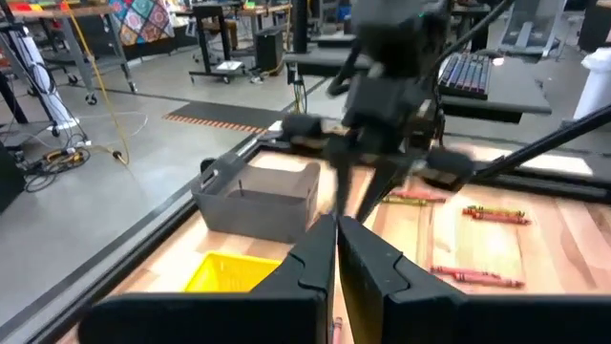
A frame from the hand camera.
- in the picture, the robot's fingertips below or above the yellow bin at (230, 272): above
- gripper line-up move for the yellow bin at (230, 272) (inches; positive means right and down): (-4.5, 8.2)
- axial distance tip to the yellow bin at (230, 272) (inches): 9.7
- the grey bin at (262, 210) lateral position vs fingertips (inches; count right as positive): -3.2
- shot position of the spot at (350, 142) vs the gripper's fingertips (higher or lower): higher
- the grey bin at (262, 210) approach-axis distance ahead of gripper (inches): 12.9
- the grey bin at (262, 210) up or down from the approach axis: down
